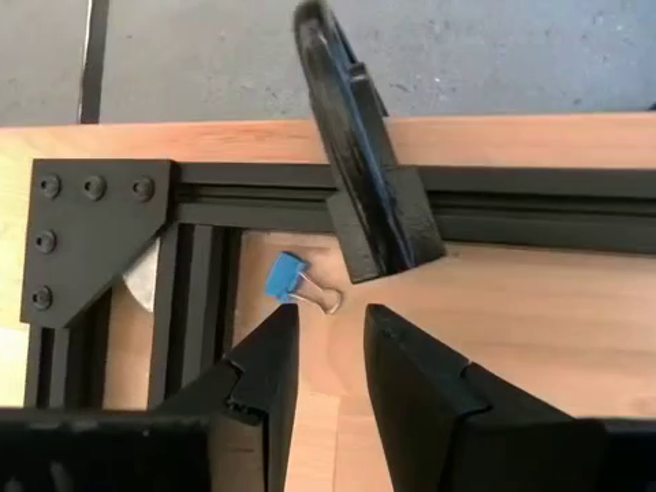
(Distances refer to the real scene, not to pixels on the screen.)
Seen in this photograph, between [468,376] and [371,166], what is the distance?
5.8 cm

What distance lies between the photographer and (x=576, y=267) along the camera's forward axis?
0.12 metres

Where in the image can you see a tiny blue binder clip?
(293, 279)

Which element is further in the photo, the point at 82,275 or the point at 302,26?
the point at 82,275

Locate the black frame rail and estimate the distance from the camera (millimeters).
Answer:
[506,217], 120 millimeters

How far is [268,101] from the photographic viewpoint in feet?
3.50

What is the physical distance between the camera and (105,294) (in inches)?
6.53

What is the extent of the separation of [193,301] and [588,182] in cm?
11.4

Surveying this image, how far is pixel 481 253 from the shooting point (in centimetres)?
13.1

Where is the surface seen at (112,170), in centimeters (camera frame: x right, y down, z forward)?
(-7.3, -2.6, 14.3)

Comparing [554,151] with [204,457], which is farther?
[554,151]

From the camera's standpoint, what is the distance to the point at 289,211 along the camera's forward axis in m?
0.13

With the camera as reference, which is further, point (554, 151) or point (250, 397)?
point (554, 151)

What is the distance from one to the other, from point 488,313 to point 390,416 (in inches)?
2.27

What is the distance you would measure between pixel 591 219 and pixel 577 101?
924 millimetres

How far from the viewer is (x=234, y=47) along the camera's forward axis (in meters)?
1.09

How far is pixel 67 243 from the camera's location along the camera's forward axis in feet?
0.48

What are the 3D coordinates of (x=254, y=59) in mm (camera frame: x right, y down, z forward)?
(-182, -459, 1079)

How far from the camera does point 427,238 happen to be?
11.5 cm
